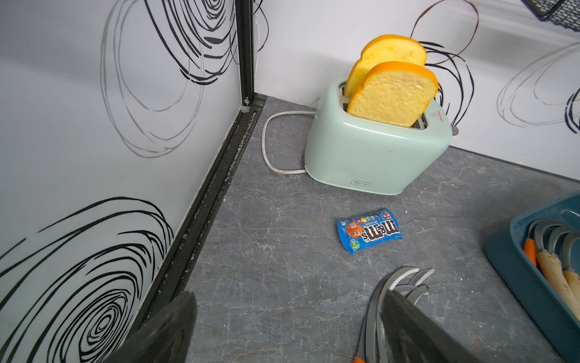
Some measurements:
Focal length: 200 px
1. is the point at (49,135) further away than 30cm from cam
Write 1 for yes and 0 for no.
0
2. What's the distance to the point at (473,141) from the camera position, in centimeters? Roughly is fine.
Close to 58cm.
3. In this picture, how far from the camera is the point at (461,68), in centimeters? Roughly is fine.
Somewhere near 46cm.
